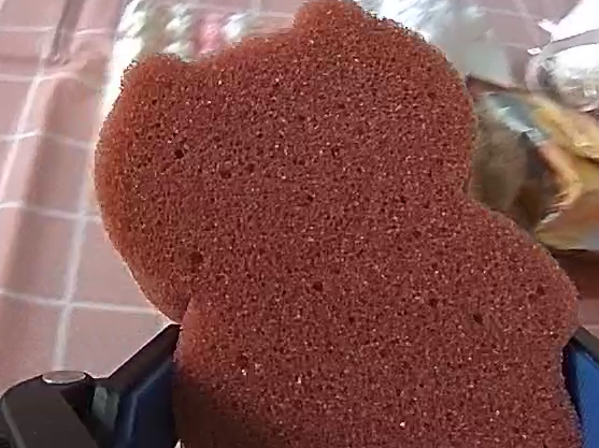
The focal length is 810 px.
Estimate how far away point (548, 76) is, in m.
0.49
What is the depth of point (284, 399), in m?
0.12
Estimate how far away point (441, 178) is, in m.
0.14
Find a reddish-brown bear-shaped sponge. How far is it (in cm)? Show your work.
Position in the image: (369, 357)
Endpoints: (177, 360), (527, 237)
Size in the image = √((527 − 177)² + (360 − 237)²) = 371 px
Real size ≈ 6.1 cm
Depth = focal length × real size / size in the image = 810 × 6.1 / 371 = 13.3 cm
